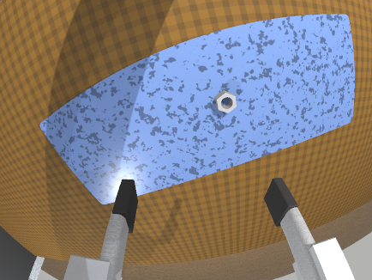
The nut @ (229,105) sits 25 centimetres from the camera.
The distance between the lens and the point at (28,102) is 22 centimetres.
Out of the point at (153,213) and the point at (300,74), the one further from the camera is the point at (153,213).
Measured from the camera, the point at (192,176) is 31 centimetres away.
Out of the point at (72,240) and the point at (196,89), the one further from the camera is the point at (72,240).
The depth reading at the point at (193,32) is 20 centimetres.
